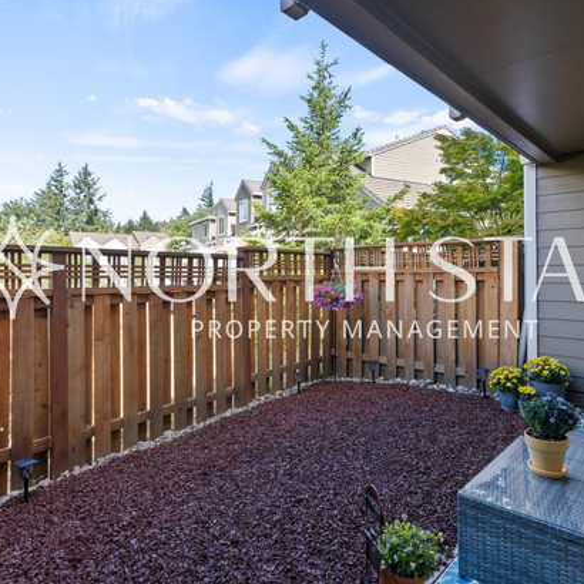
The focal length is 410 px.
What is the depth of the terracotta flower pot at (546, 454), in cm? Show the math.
Opposite edges: (525, 429), (565, 475)
Actual size: about 26.8 cm
Size in pixels = sqrt((565 - 525)^2 + (475 - 429)^2) = 61 px
Depth = focal length * actual size / size in pixels = 410 * 26.8 / 61 = 180.1 cm
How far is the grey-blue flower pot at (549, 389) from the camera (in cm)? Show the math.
Opposite edges: (528, 385), (566, 390)
Actual size: about 33.9 cm
Size in pixels = sqrt((566 - 528)^2 + (390 - 385)^2) = 38 px
Depth = focal length * actual size / size in pixels = 410 * 33.9 / 38 = 365.8 cm
